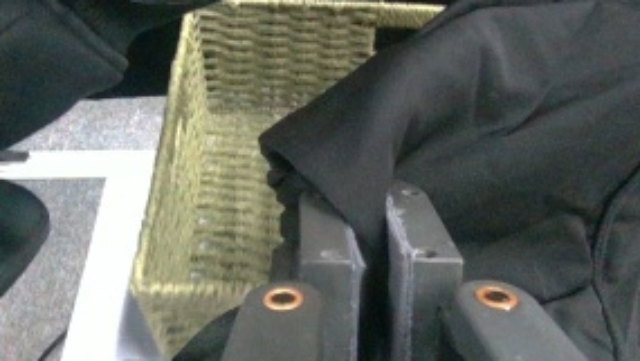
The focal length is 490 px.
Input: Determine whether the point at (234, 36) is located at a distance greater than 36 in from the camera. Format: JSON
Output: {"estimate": false}
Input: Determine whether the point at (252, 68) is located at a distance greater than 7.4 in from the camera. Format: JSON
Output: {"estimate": true}
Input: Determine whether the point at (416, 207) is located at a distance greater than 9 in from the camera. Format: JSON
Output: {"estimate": false}
